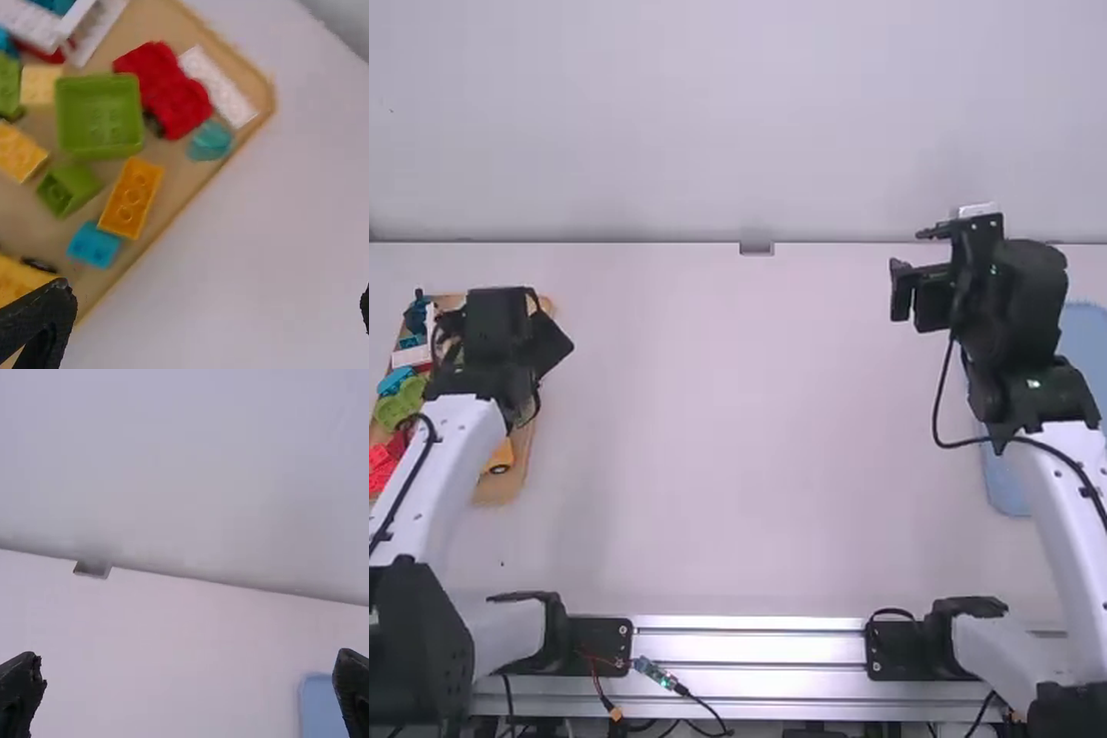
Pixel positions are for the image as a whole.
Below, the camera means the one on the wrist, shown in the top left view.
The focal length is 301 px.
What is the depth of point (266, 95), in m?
0.324
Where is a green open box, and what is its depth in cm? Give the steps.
Location: (100, 115)
Opposite edges: (96, 74), (103, 159)
Apparent size = √((103 - 96)² + (159 - 74)²) = 85 px
Physical size ≈ 7.0 cm
Distance from the camera = focal length · physical size / apparent size = 301 · 7.0 / 85 = 24.8 cm
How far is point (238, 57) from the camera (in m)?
0.323
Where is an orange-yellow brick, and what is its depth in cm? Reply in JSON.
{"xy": [130, 198], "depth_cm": 24.8}
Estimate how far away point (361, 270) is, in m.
0.300
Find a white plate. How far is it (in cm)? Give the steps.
Location: (218, 86)
Opposite edges: (186, 50), (247, 122)
Apparent size = √((247 - 186)² + (122 - 50)²) = 94 px
Physical size ≈ 9.8 cm
Distance from the camera = focal length · physical size / apparent size = 301 · 9.8 / 94 = 31.4 cm
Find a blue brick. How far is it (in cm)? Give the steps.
Location: (95, 245)
Opposite edges: (74, 234), (113, 258)
Apparent size = √((113 - 74)² + (258 - 234)²) = 46 px
Physical size ≈ 3.5 cm
Distance from the camera = focal length · physical size / apparent size = 301 · 3.5 / 46 = 22.9 cm
